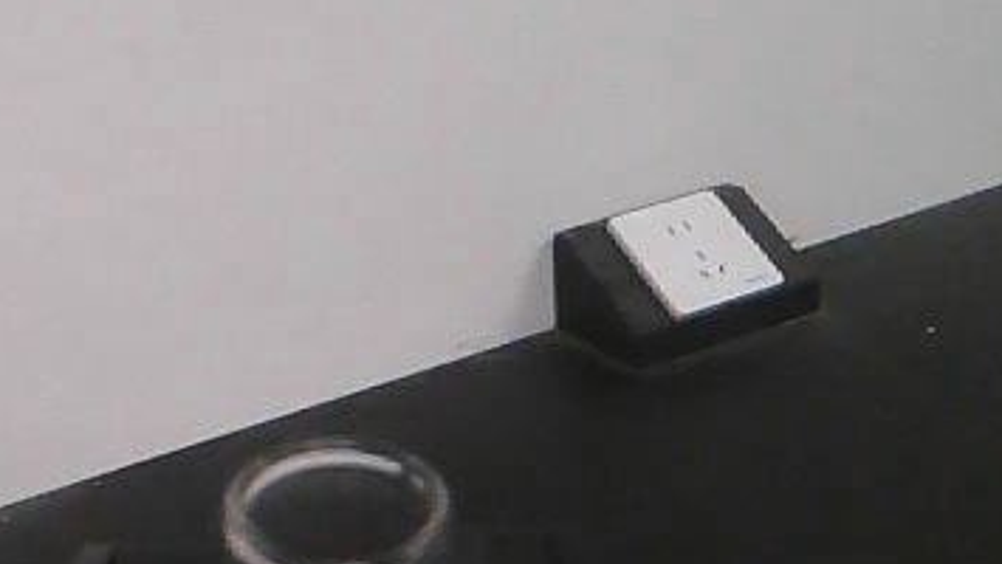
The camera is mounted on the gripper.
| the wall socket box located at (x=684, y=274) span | 159 millimeters |
